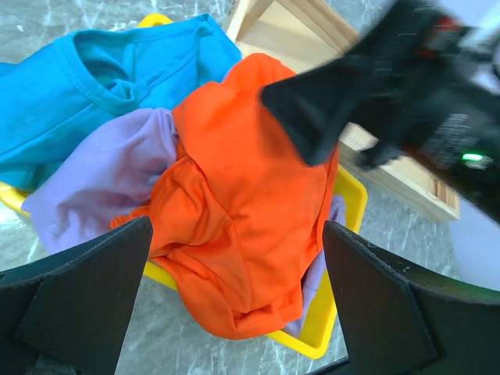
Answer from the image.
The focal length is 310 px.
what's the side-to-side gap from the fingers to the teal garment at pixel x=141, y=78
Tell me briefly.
It's 107mm left.
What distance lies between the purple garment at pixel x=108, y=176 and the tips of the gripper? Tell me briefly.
135mm from the fingertips.
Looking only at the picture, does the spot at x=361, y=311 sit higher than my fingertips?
No.
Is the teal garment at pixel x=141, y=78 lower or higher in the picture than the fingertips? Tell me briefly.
In the picture, the teal garment at pixel x=141, y=78 appears higher than the fingertips.
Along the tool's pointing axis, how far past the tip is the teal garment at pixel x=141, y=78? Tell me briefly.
Approx. 205mm.
